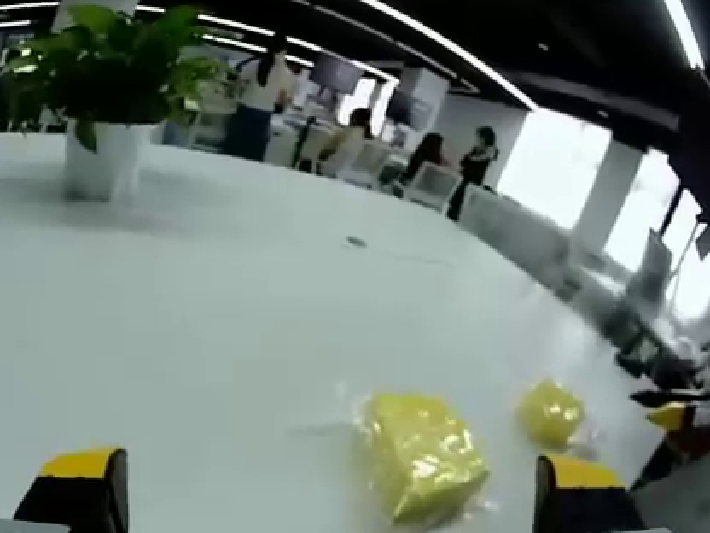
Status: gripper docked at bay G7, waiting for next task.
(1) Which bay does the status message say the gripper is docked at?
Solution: bay G7
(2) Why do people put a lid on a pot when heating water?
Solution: A lid keeps the heat in, so the water boils faster.
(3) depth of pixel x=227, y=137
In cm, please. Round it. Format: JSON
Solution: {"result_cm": 267}
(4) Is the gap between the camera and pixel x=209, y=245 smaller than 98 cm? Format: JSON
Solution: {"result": true}
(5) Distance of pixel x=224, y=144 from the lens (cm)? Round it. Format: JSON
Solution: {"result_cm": 271}
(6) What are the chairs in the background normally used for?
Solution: They are used for sitting on.
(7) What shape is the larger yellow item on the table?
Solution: roughly a cube
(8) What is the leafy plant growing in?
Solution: a white pot
